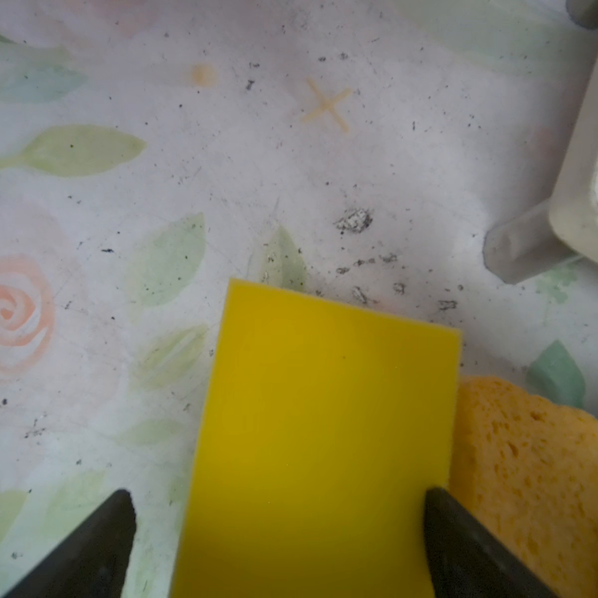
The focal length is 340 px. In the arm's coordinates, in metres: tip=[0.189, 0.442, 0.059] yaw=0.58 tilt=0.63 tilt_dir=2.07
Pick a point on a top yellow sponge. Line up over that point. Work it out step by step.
Top yellow sponge: at (322, 455)
Spot straight below the gripper: (274, 508)
Error right in the image ~ 0.012 m
Error up in the image ~ 0.015 m
Image right, in the arm's axes = (cos(yaw), sin(yaw)) = (cos(0.58), sin(0.58)) = (0.836, 0.548)
Image up, in the arm's axes = (-sin(yaw), cos(yaw)) = (-0.548, 0.836)
Move = error right * image right + error up * image up = 0.012 * (0.836, 0.548) + 0.015 * (-0.548, 0.836) = (0.002, 0.019) m
Goal = tip + move = (0.189, 0.442) + (0.002, 0.019) = (0.191, 0.461) m
Distance to move = sqrt(0.002**2 + 0.019**2) = 0.019 m
Lined up already (within 0.02 m)? 0.019 < 0.02, so yes
